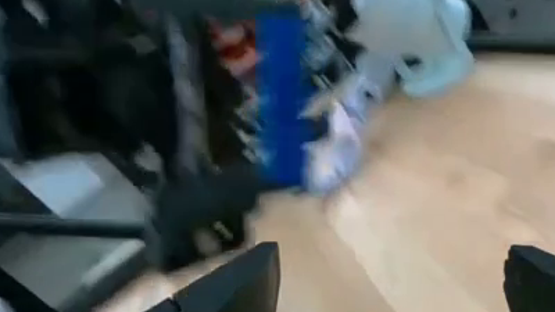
### the depth at point (228, 264)? I need it in centimetres. No need to be exact.
From the viewpoint of this photo, point (228, 264) is 9 centimetres away.

### Find the depth of point (516, 132). I need it in centimetres. No need to be exact.
Judging by eye, point (516, 132) is 36 centimetres from the camera.

### Distance of point (552, 222) from the lens? I need it in centimetres. No need to be exact.
Judging by eye, point (552, 222) is 26 centimetres from the camera.

### Estimate how far from the lens point (376, 68) is. I need it in centimetres. No need to be exact.
Point (376, 68) appears at a camera distance of 60 centimetres.

